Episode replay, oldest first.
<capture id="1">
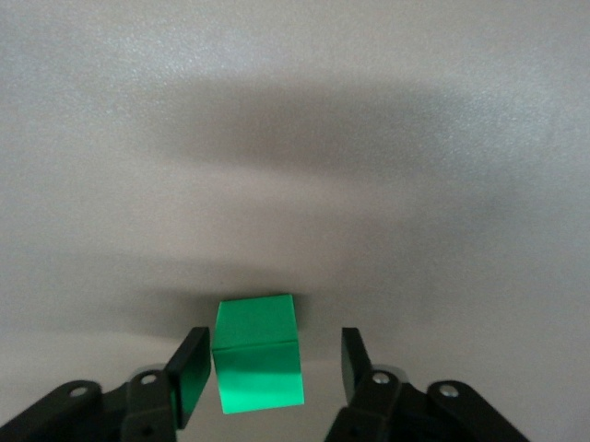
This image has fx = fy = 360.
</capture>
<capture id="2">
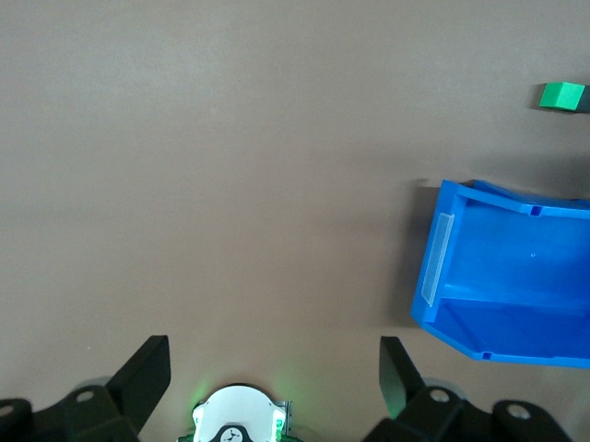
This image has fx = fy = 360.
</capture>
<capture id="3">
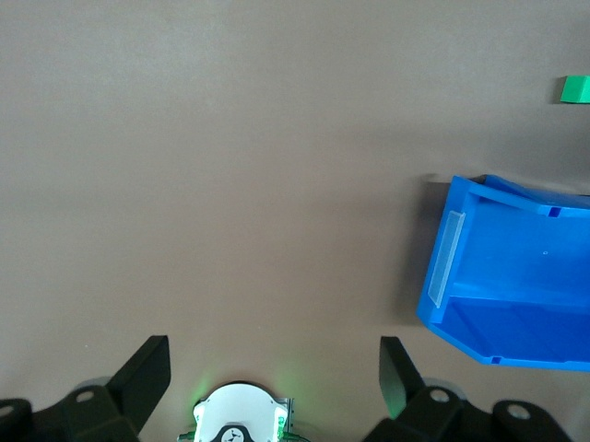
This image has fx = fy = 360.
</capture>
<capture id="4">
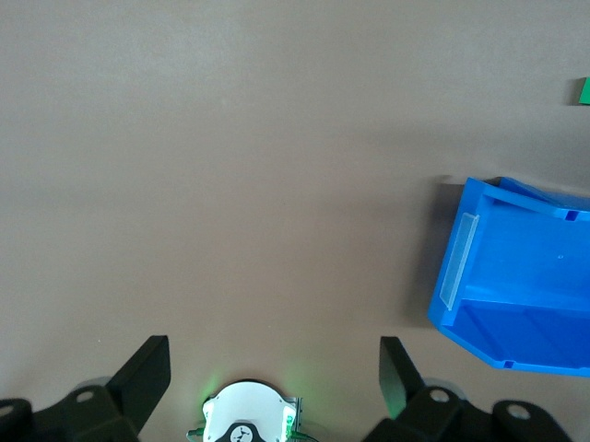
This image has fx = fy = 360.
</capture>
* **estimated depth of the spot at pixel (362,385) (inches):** 27.4
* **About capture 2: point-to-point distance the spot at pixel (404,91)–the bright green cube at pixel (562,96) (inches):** 8.7
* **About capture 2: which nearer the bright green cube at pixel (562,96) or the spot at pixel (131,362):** spot at pixel (131,362)
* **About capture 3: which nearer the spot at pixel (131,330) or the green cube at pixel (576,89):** green cube at pixel (576,89)
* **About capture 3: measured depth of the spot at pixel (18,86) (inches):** 19.6
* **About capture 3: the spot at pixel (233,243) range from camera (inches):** 23.0
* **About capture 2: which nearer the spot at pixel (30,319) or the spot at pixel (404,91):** spot at pixel (404,91)
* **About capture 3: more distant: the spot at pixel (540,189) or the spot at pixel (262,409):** spot at pixel (262,409)
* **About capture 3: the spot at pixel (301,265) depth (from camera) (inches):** 23.6
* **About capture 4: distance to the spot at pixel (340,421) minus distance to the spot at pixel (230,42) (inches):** 9.9
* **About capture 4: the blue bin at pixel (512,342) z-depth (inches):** 21.2
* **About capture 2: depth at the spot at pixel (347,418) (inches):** 29.0
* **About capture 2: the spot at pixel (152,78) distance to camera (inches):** 20.7
